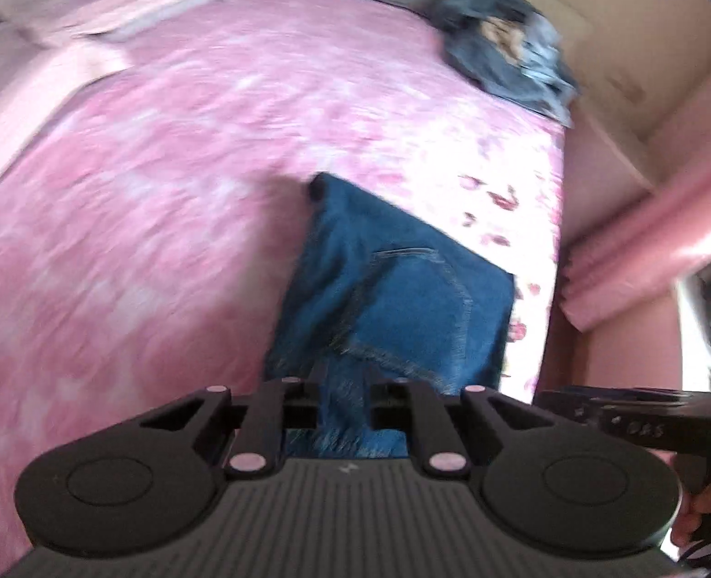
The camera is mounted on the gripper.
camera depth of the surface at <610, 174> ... 0.80 meters
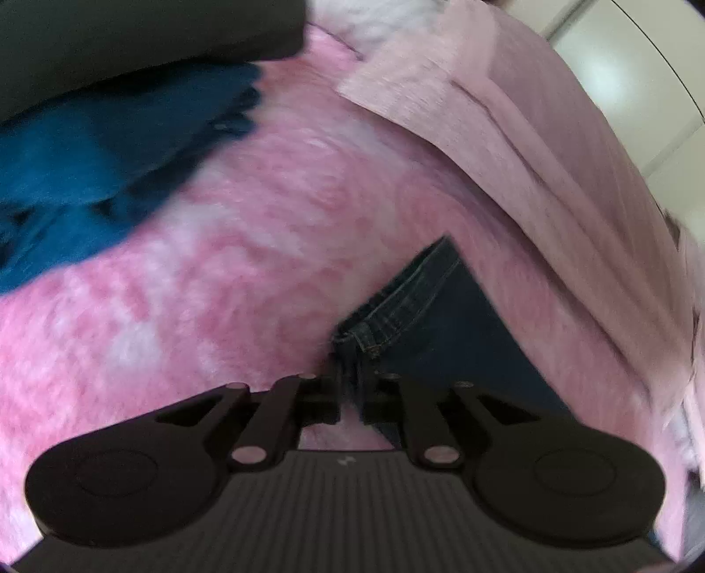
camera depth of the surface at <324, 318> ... 0.17 meters
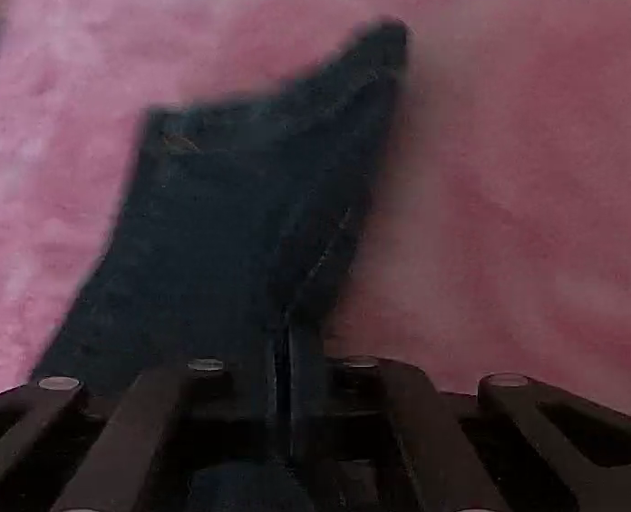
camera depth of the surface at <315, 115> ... 0.18 meters
